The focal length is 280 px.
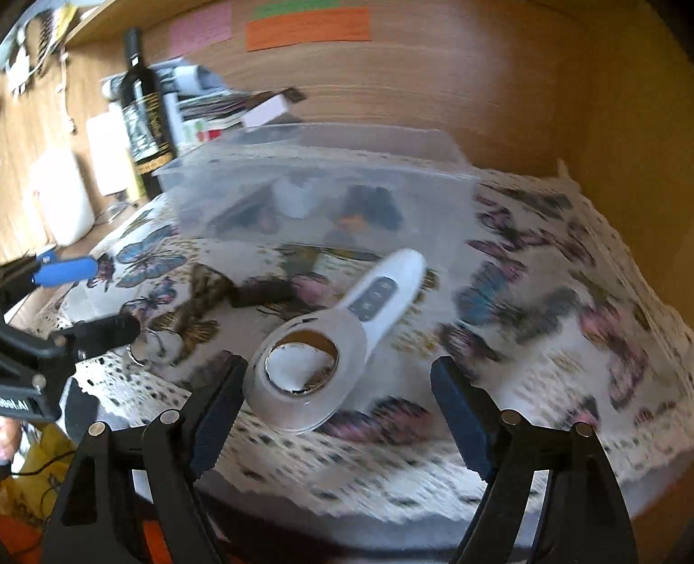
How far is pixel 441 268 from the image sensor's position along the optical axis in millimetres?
198

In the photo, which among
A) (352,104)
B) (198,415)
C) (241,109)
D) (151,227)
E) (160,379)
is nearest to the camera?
(198,415)

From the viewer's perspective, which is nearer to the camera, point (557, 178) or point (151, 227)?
point (151, 227)

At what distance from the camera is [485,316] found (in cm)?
16.2

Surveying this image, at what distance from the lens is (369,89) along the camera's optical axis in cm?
35.9

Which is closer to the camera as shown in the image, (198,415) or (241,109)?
(198,415)

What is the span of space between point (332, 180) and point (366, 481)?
6.65 inches

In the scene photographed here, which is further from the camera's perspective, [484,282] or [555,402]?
[484,282]

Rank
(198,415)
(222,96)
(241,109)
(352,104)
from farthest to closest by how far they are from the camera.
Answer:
(352,104) > (241,109) > (222,96) > (198,415)

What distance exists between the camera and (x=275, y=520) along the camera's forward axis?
76 mm

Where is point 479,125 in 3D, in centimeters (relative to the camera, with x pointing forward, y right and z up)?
(35.6, 21.1, 24.9)

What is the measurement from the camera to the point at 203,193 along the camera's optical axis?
195 millimetres

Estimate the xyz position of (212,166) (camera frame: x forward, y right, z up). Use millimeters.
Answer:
(176, -98, 86)

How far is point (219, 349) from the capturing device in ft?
0.472

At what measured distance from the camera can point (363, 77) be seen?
1.137ft

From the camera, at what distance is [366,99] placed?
371 mm

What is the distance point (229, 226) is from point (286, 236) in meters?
0.052

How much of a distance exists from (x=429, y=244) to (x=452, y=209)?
0.035m

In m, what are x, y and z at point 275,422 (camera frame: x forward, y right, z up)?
(0.097, -0.028, -0.055)

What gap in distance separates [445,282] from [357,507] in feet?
0.495

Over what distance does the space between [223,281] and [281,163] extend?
0.086 metres

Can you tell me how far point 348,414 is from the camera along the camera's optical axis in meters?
0.117

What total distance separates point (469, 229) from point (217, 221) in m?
0.224
